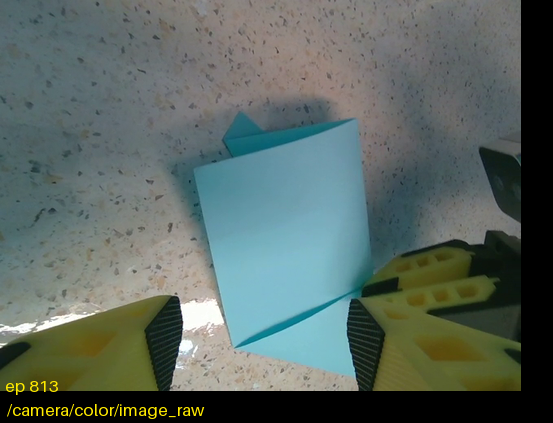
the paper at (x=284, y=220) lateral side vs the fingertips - Right
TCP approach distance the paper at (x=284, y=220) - 7 cm
